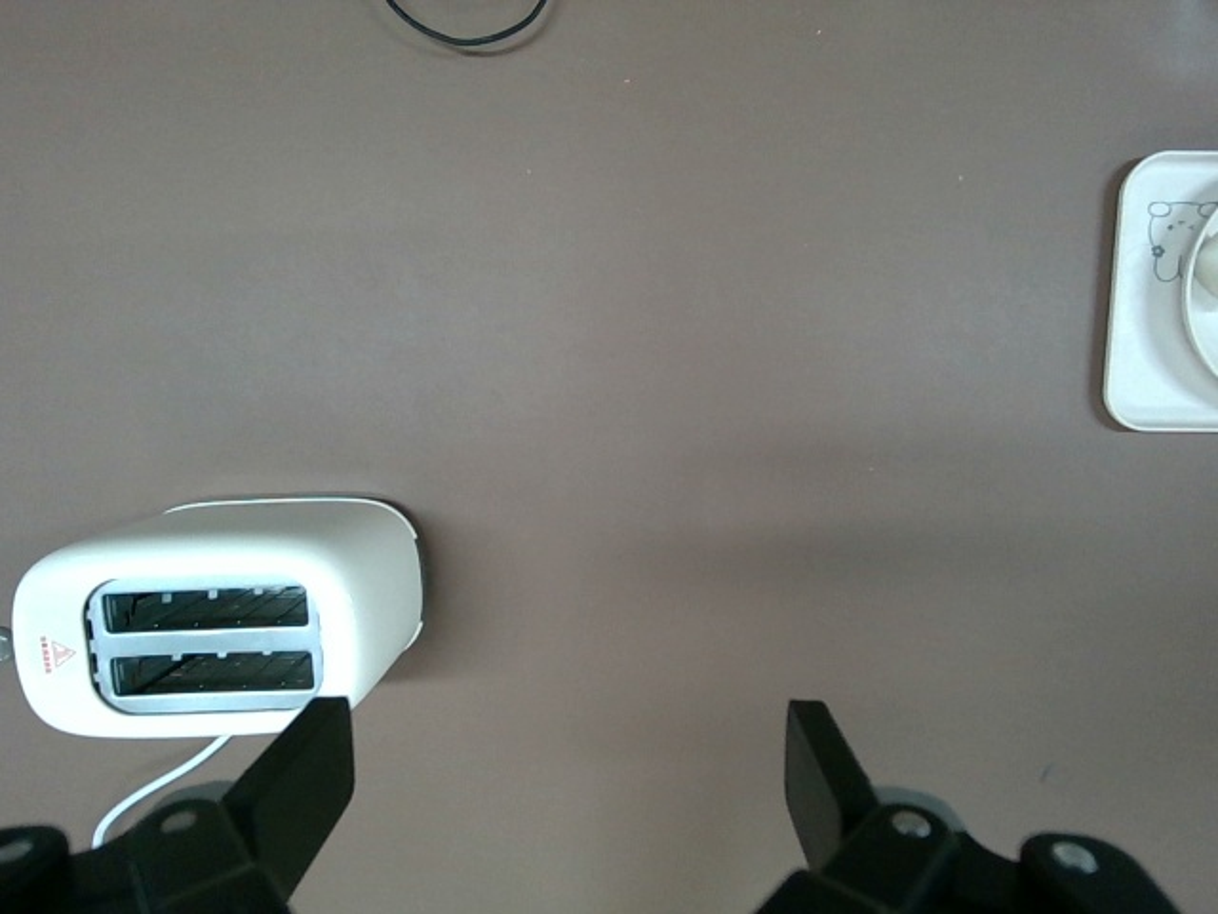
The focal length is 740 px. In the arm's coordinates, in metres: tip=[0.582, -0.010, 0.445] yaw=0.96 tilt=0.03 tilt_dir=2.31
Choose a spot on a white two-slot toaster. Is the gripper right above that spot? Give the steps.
White two-slot toaster: at (210, 621)
Where the gripper would land: (600, 506)
Gap right in the image ≈ -0.251 m
Gap up in the image ≈ -0.053 m
Image right, in the arm's axes = (cos(yaw), sin(yaw)) = (cos(0.96), sin(0.96)) = (0.574, 0.819)
Image up, in the arm's axes = (-sin(yaw), cos(yaw)) = (-0.819, 0.574)
Move = gap right * image right + gap up * image up = -0.251 * (0.574, 0.819) + (-0.053) * (-0.819, 0.574) = (-0.101, -0.236) m
Target = tip + move = (0.582, -0.010) + (-0.101, -0.236) = (0.481, -0.246) m
Length of the move = sqrt((-0.101)^2 + (-0.236)^2) = 0.257 m
Lined up (within 0.02 m)? 0.257 >= 0.02, so no
